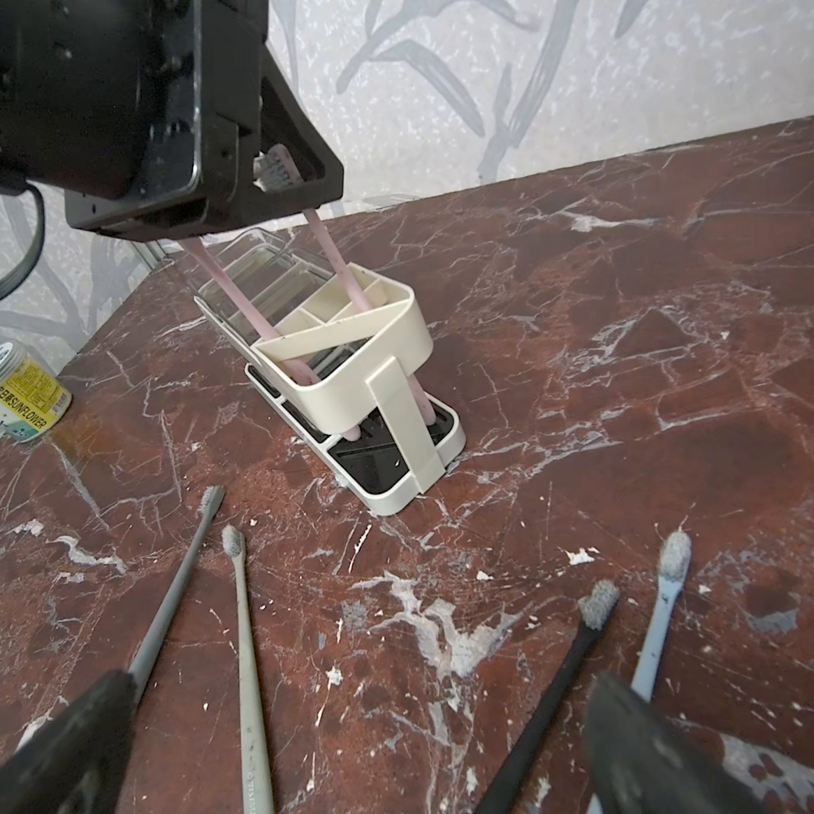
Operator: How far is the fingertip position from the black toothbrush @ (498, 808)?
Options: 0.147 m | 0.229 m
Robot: 0.147 m
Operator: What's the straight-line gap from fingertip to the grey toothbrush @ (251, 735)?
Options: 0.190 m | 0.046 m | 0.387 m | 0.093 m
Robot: 0.190 m
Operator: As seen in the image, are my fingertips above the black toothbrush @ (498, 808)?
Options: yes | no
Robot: yes
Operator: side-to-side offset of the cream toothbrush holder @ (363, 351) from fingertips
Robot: Right by 0.003 m.
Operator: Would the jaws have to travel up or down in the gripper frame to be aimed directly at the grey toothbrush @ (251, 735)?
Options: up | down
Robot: down
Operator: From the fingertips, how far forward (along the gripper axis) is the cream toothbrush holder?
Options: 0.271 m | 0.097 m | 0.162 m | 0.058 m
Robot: 0.162 m
